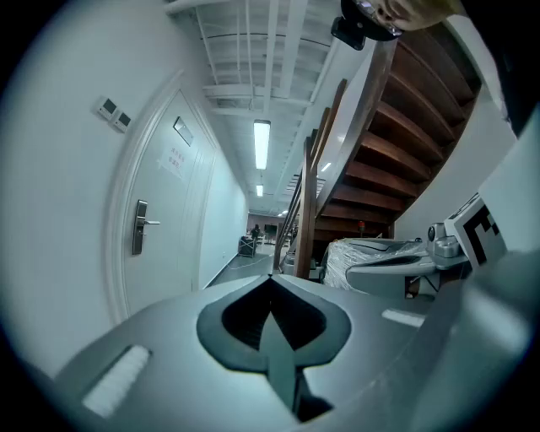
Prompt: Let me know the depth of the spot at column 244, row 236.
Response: 401.0 cm

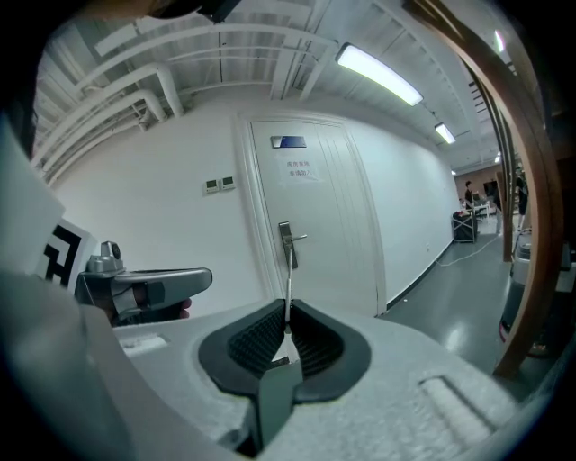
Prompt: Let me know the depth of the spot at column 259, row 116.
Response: 88.6 cm

